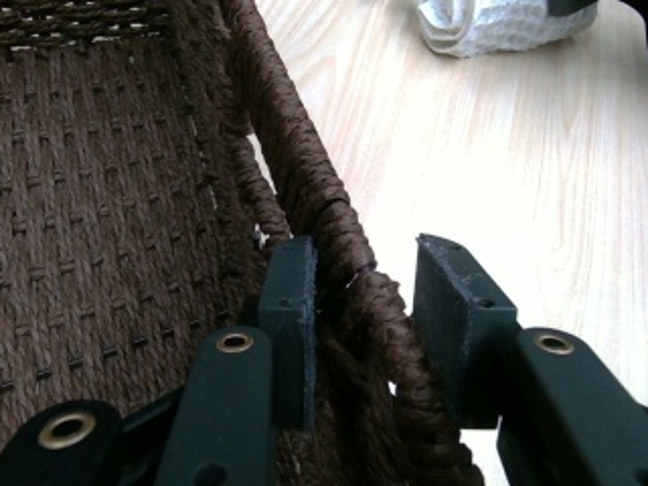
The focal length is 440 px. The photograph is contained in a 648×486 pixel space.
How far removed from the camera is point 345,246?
0.097 meters

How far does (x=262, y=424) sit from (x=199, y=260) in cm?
16.4

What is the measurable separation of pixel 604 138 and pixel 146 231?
11.98 inches

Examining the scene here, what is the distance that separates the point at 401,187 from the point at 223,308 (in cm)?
12.4

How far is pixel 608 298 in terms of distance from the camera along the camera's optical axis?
237mm

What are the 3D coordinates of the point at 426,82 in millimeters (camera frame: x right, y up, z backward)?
(71, 113, -306)

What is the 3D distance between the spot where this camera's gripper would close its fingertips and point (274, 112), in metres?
0.055

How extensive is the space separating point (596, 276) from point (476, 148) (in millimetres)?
103

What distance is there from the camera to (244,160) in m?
0.171

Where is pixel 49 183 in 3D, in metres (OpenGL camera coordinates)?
(-0.135, 0.029, -0.217)

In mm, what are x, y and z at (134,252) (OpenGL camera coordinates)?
(-89, -4, -207)

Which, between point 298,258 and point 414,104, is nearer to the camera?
point 298,258

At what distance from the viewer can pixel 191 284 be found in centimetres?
20.4

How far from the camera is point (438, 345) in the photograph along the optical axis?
0.084m

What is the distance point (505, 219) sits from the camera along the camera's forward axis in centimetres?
25.5

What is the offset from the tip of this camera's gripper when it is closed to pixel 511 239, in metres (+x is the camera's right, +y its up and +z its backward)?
(0.096, 0.009, -0.135)

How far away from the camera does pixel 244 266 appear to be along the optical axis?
19.7 cm

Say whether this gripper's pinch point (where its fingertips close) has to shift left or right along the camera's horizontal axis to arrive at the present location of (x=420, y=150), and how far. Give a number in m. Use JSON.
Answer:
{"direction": "right", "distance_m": 0.049}

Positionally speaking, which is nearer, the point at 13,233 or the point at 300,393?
the point at 300,393

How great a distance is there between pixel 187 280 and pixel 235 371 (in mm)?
149

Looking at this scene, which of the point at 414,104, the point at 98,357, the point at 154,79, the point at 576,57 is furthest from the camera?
the point at 576,57

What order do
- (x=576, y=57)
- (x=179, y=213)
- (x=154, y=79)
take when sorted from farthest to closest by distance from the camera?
(x=576, y=57) > (x=154, y=79) > (x=179, y=213)

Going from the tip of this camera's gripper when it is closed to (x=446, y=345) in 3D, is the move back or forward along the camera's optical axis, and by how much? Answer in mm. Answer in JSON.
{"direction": "back", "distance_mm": 33}

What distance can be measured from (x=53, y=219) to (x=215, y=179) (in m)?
0.078

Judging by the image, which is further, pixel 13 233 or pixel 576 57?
pixel 576 57

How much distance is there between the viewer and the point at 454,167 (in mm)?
270

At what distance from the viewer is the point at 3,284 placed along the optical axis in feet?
0.625
